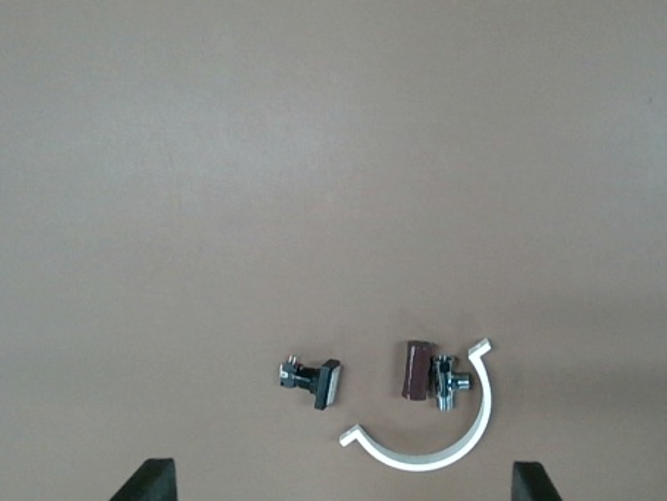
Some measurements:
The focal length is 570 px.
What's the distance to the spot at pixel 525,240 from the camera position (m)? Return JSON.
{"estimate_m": 0.60}
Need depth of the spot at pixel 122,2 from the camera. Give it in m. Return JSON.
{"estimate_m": 0.64}
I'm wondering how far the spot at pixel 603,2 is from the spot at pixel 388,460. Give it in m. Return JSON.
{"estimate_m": 0.54}
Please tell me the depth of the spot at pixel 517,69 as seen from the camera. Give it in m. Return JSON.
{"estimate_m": 0.59}
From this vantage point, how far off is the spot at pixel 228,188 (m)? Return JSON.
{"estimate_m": 0.64}
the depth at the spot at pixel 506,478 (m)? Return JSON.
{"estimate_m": 0.62}
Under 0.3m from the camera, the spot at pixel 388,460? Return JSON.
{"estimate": false}
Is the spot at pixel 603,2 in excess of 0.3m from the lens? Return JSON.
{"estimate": true}
